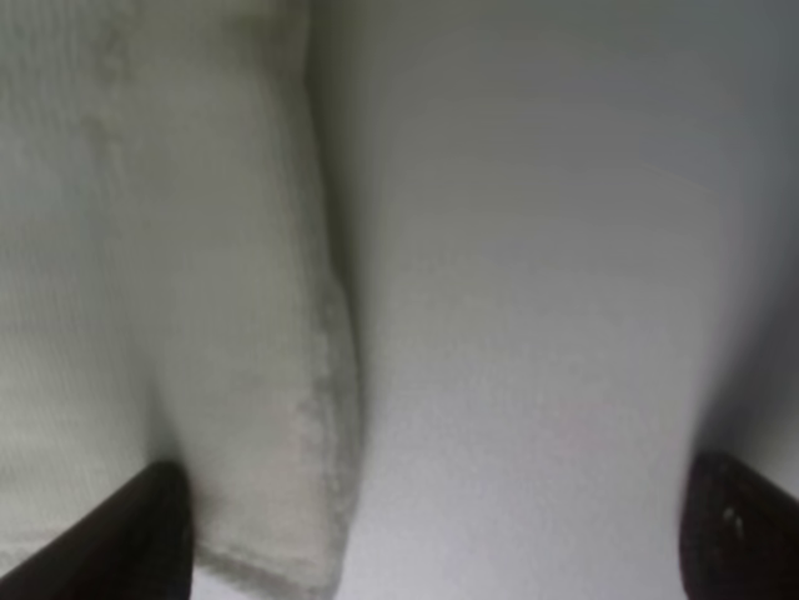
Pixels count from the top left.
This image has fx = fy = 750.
Operator: How far is the cream-white towel at <164, 314> from my fingertips?
Robot: 50 millimetres
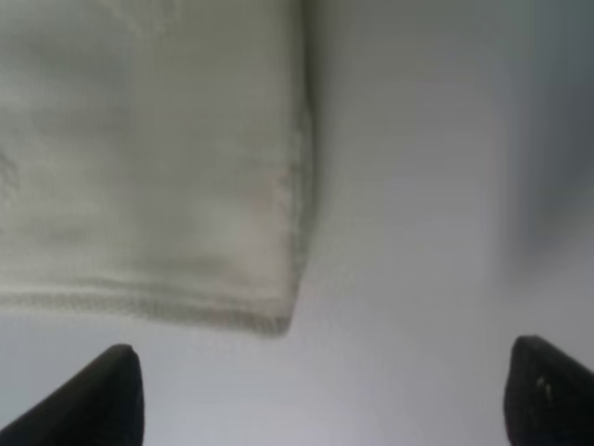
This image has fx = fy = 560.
Operator: How far is the cream-white towel at <149, 186> from my fingertips?
Robot: 56 millimetres
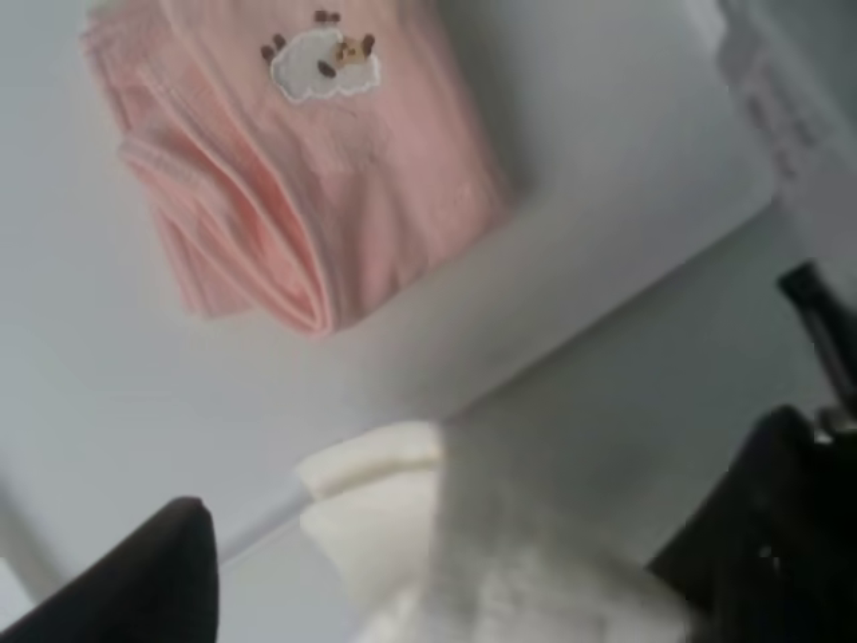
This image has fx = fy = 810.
Operator: How far is the pink towel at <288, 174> from my fingertips?
Robot: 167 millimetres
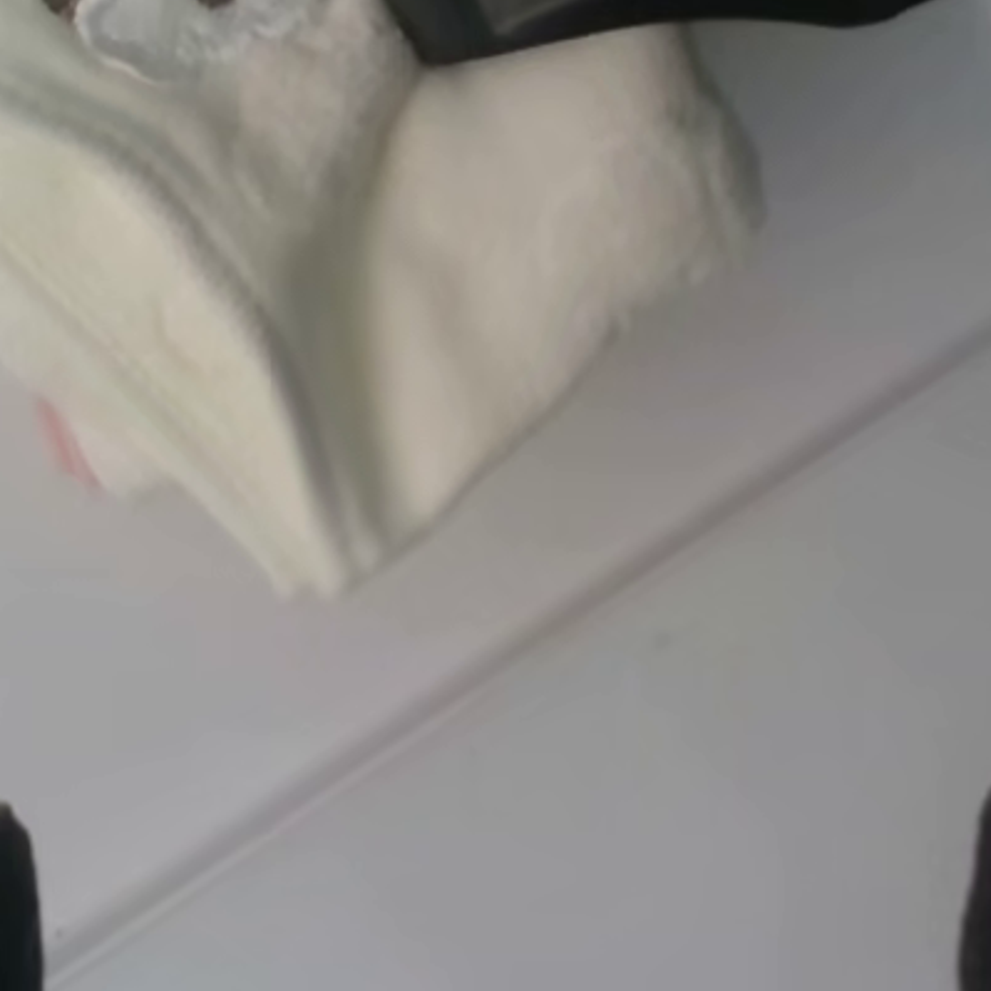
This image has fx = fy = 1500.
Operator: How far is the tray at <877, 326> from my fingertips?
Robot: 282 millimetres
